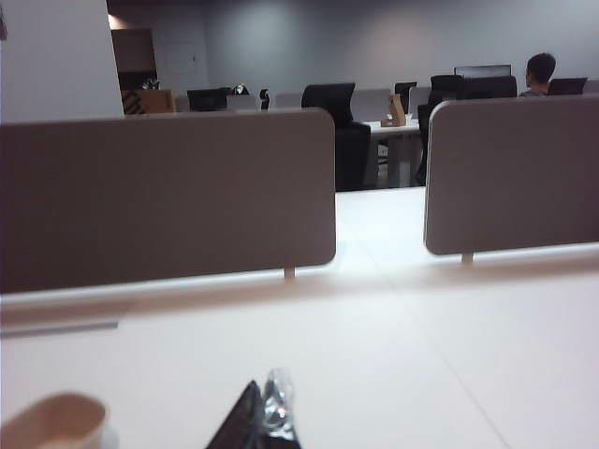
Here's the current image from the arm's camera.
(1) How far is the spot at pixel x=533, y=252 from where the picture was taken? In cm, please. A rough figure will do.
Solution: 102
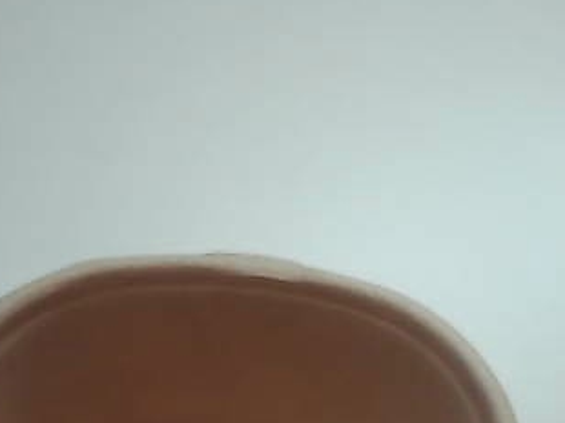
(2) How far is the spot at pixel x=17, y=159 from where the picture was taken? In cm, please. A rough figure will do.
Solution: 26
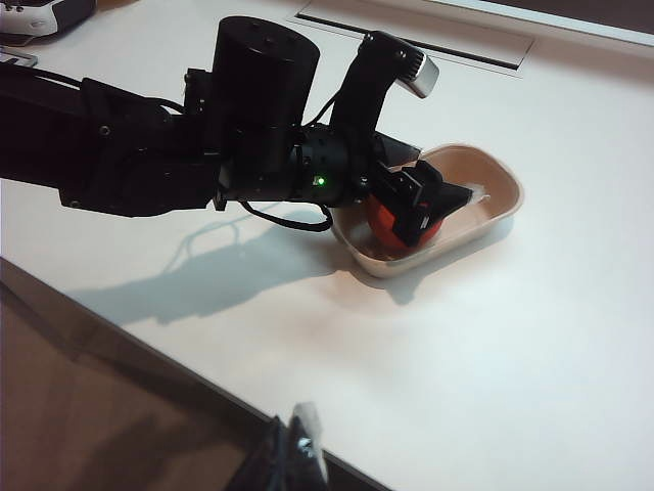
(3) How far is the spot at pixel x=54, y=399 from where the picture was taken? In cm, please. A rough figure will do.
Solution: 121
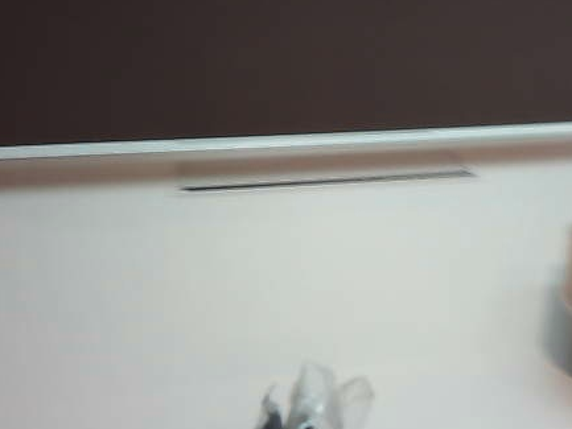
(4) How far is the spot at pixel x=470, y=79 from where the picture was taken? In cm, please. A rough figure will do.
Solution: 83
